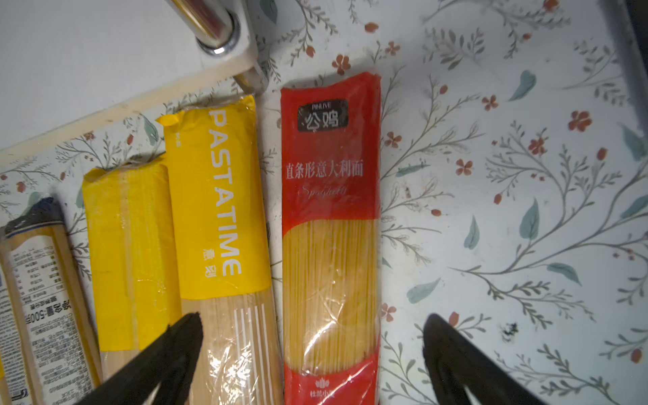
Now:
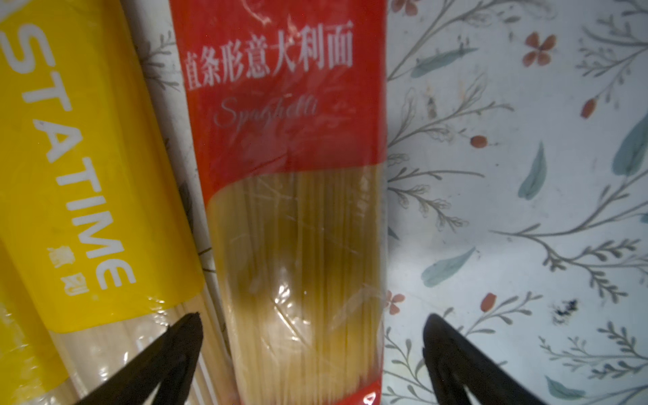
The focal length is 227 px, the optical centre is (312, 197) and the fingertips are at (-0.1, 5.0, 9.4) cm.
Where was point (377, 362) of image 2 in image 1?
[375, 344]
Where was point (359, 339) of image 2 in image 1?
[364, 322]
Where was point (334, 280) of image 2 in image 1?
[351, 279]
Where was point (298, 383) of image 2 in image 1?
[325, 351]
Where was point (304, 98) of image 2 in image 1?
[340, 187]
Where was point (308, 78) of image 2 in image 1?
[343, 179]
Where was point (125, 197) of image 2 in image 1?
[245, 227]
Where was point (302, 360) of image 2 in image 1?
[329, 333]
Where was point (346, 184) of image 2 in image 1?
[358, 227]
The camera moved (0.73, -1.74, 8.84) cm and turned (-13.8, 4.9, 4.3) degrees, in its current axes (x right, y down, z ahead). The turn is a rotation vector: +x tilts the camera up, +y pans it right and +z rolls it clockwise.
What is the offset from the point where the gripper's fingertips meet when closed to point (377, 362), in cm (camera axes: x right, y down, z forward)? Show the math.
In image 1: (375, 344)
Lens distortion: small
Corrected for the turn = (375, 344) rotated by (13.8, -4.9, -4.3) degrees = (356, 270)
Parallax in y = 270 - 362 = -92 px
Pixels from centre = 270 - 197 = 73 px
Depth = (focal length × move down - pixels from centre × move ahead) / parallax = (227 × (-1.74) - 73 × 8.84) / (-92) = (-394.98 - 645.32) / (-92) = -1040.3 / (-92) = 11.3 cm
Right of the camera ≈ 3.3 cm
Down from the camera ≈ 7.8 cm
Offset = (right, down, depth) - fingertips = (3.3, 7.8, 11.3) - (-0.1, 5.0, 9.4) = (3.4, 2.8, 1.9) cm
Would the fingertips close on that exact spot? no
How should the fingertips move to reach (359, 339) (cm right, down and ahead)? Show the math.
In image 1: (364, 322)
Lens distortion: small
Corrected for the turn = (364, 322) rotated by (13.8, -4.9, -4.3) degrees = (346, 254)
Parallax in y = 254 - 339 = -85 px
Pixels from centre = 254 - 197 = 57 px
Depth = (focal length × move down - pixels from centre × move ahead) / parallax = (227 × (-1.74) - 57 × 8.84) / (-85) = (-394.98 - 503.88) / (-85) = -898.86 / (-85) = 10.6 cm
Right of the camera ≈ 2.2 cm
Down from the camera ≈ 6.2 cm
Offset = (right, down, depth) - fingertips = (2.2, 6.2, 10.6) - (-0.1, 5.0, 9.4) = (2.3, 1.2, 1.2) cm
Would the fingertips close on that exact spot? maybe
